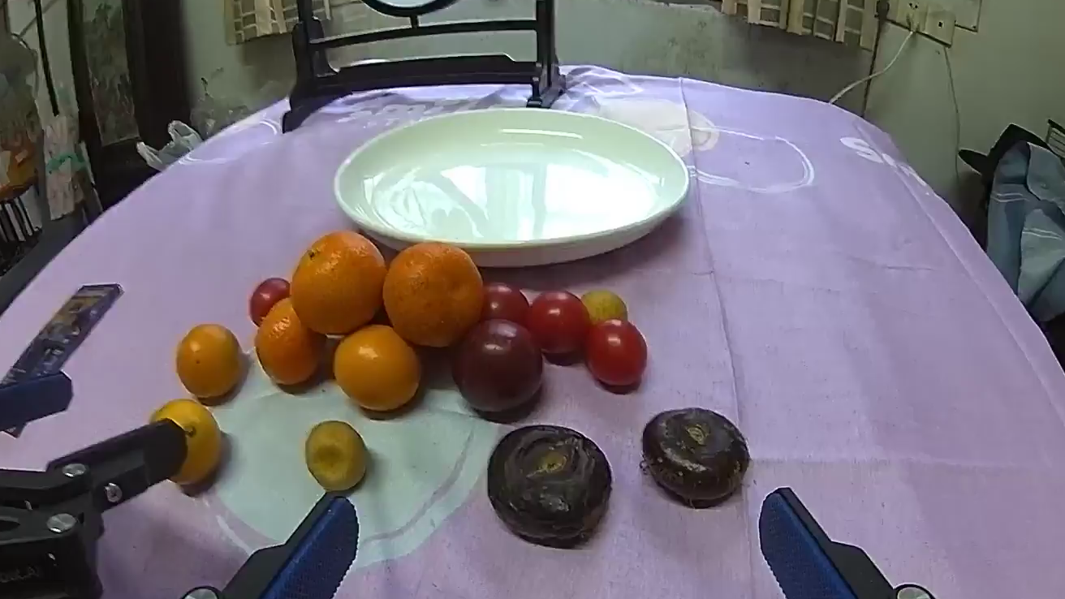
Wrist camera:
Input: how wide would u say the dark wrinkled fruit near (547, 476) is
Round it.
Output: About 4 cm.
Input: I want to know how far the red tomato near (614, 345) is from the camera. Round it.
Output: I'd estimate 21 cm.
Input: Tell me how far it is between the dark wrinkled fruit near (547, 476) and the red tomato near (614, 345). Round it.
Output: About 7 cm, straight-line.
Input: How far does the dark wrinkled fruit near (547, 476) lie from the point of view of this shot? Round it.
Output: The depth is 17 cm.
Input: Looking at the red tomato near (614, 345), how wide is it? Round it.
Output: It's about 3 cm across.
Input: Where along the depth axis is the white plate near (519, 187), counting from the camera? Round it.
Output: 37 cm.
